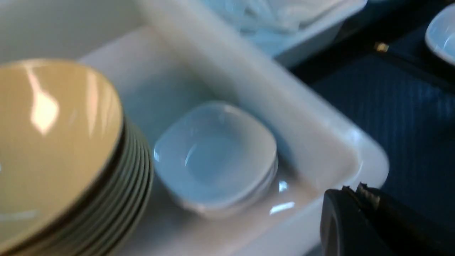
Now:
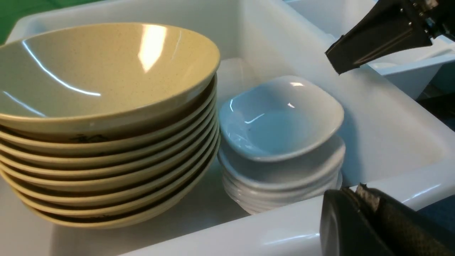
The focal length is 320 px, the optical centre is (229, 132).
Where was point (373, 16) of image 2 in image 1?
moved
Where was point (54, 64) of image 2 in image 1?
out of view
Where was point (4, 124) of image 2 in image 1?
out of view
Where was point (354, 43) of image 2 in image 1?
moved
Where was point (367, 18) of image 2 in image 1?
moved
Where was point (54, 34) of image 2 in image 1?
out of view
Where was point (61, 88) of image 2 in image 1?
out of view
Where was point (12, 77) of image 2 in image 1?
out of view
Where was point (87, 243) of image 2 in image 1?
out of view
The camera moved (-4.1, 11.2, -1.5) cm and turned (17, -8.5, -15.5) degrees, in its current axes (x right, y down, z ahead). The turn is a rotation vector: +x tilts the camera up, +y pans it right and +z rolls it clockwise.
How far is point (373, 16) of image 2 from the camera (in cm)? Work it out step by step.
Same point in image 1: it moved, so can't triangulate
Estimated depth ≈ 25.1 cm
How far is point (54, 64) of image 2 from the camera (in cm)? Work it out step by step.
Same point in image 1: out of view, so can't triangulate
Estimated depth ≈ 36.7 cm
